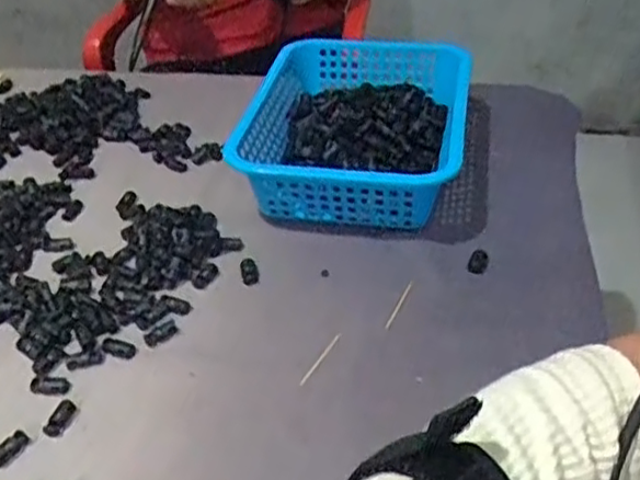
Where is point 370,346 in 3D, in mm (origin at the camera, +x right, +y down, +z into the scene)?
(40, 84, 566)

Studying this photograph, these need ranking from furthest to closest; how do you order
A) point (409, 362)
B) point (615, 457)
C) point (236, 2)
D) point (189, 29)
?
point (189, 29), point (236, 2), point (409, 362), point (615, 457)

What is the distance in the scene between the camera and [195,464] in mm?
504

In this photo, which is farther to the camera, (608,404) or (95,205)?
(95,205)

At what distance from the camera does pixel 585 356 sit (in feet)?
0.972

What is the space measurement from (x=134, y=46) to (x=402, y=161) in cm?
70.3

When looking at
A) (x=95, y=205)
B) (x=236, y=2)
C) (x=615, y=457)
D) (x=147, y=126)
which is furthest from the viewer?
(x=236, y=2)

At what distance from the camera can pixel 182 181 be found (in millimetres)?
767

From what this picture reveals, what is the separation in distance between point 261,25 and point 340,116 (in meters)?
0.311

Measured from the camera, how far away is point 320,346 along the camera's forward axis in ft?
1.887

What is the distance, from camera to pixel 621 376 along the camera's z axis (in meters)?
0.289

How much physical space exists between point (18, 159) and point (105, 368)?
14.85 inches

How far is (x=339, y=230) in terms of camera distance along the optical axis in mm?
714

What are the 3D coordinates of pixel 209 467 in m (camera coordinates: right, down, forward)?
(-0.076, 0.158, 0.501)

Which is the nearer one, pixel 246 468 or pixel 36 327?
pixel 246 468

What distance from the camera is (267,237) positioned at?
69.7 cm

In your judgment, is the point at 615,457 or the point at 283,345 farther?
the point at 283,345

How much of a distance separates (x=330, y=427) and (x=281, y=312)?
0.122 metres

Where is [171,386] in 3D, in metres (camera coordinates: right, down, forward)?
(-0.115, 0.114, 0.562)

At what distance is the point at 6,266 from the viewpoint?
671 millimetres

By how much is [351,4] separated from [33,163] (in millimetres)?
708

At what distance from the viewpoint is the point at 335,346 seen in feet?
1.833

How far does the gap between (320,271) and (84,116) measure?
403mm
